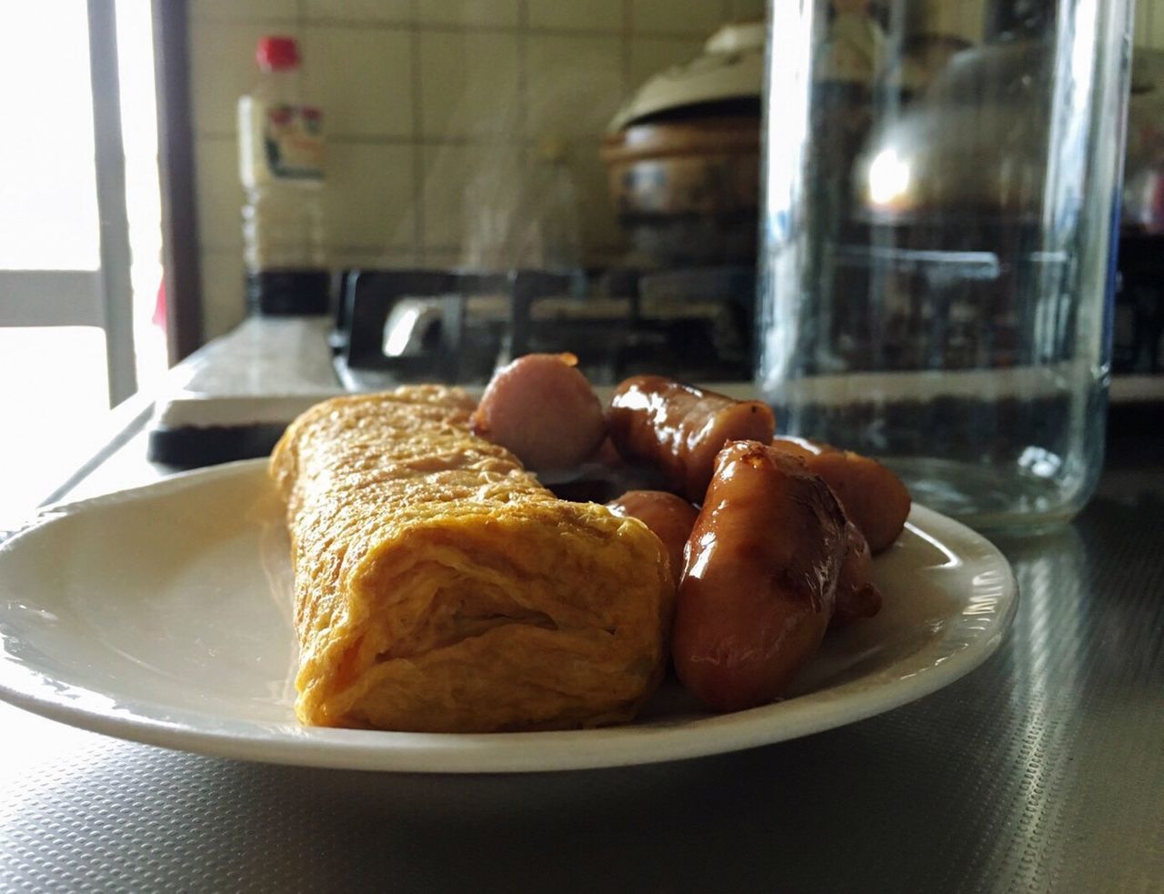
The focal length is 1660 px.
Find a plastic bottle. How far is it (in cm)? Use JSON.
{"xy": [281, 187], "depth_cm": 152.4}
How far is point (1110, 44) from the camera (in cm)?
88.5
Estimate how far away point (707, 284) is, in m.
1.330
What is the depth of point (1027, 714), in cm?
73.3
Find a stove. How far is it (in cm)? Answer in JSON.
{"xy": [451, 346], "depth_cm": 122.2}
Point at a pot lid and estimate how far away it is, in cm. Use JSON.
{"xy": [703, 75], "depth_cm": 134.6}
